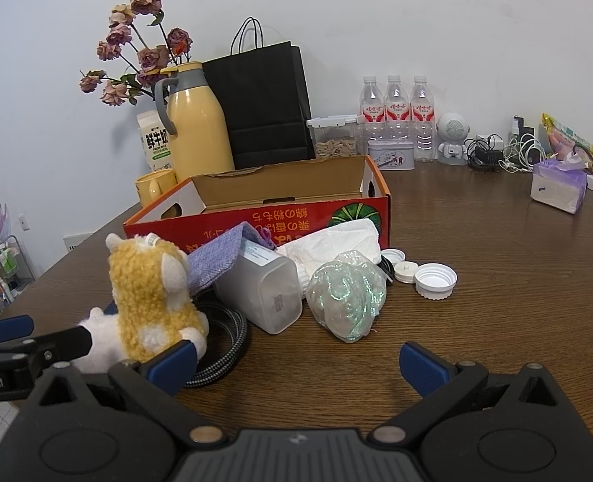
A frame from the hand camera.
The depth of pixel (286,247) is 13.1 in.
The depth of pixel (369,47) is 26.5 in.
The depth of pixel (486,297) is 9.8 in.
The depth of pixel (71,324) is 11.8 in.
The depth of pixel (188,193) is 21.0 in.
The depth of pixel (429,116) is 26.4 in.
